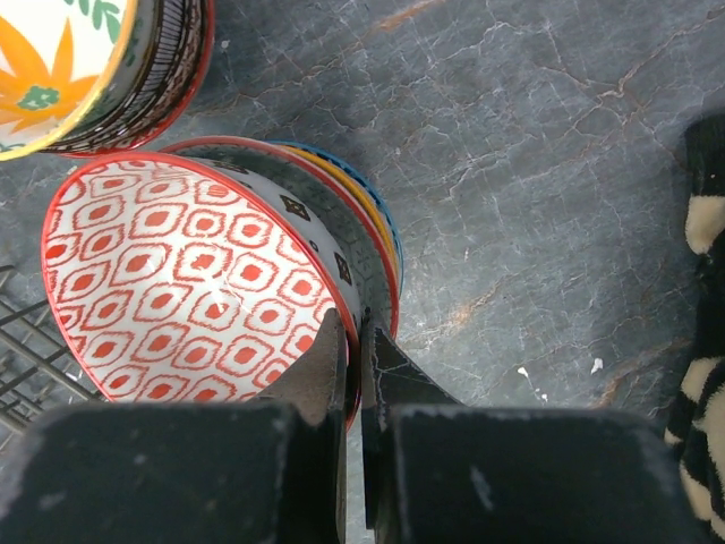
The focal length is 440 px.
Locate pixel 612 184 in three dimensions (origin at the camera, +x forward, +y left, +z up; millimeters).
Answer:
(251, -143, 51)

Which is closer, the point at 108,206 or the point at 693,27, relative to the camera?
the point at 108,206

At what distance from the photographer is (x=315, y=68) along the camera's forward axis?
0.767ft

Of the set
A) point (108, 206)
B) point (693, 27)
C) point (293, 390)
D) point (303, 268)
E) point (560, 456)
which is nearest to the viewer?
point (560, 456)

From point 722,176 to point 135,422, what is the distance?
293mm

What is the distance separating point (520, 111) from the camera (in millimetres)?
241

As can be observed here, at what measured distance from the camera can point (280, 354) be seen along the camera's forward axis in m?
0.190

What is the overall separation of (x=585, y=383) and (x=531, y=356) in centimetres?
4.1

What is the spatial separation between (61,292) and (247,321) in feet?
0.225

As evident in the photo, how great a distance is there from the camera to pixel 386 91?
23.7 cm

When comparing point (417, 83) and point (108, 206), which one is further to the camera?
point (417, 83)

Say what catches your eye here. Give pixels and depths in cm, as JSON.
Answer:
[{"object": "red-patterned bowl", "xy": [182, 273], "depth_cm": 18.3}]

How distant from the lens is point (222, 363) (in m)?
0.190

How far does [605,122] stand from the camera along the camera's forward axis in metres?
0.243

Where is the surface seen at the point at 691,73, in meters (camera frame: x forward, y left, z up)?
(0.237, -0.178, 0.108)

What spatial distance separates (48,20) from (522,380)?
303 mm

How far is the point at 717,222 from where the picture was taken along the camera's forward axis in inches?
9.51

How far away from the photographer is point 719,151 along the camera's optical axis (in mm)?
230
